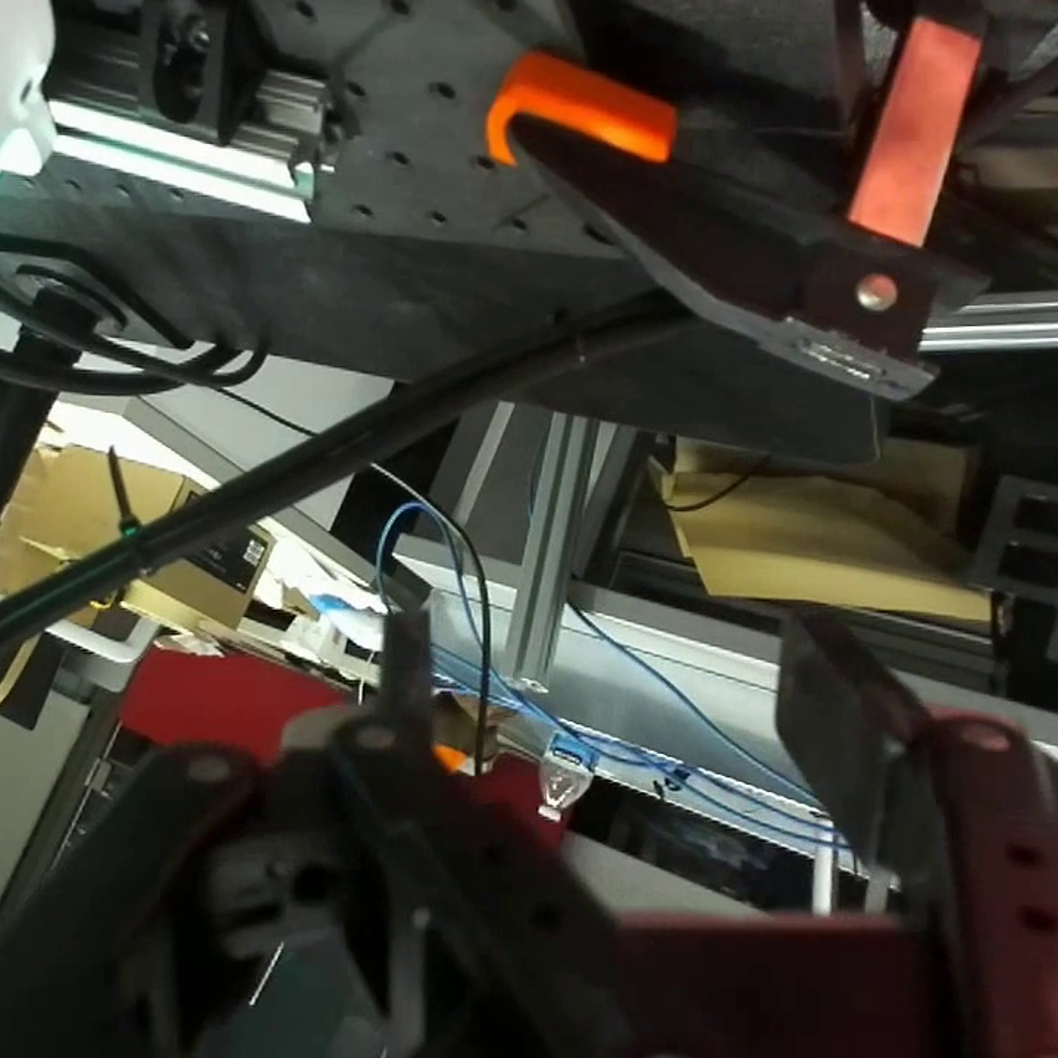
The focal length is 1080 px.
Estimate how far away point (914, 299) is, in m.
0.217
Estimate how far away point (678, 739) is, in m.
1.238
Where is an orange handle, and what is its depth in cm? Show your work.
Position in the image: (587, 109)
Edge pixels: (489, 109), (673, 105)
Span in pixels = sqrt((673 - 489)^2 + (109 - 105)^2) = 184 px
Physical span ≈ 3.7 cm
Depth = focal length * physical span / span in pixels = 1080 * 3.7 / 184 = 21.7 cm
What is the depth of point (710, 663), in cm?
108.8
